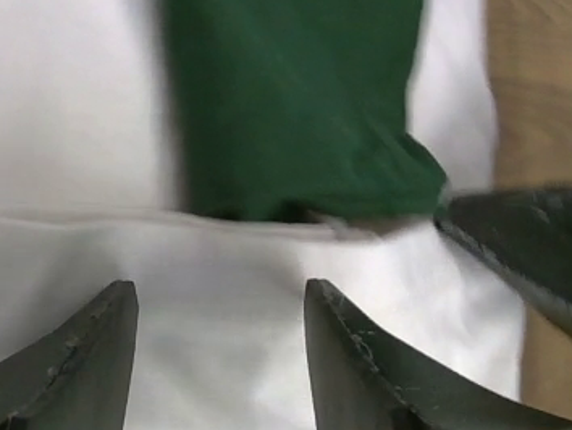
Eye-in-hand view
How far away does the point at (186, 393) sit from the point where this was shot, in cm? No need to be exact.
16 centimetres
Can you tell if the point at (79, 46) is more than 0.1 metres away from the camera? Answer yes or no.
yes
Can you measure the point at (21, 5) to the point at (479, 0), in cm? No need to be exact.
19 centimetres
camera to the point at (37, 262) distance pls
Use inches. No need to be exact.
5 inches
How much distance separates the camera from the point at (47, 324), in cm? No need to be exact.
14 centimetres
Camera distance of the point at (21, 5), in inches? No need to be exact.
5 inches
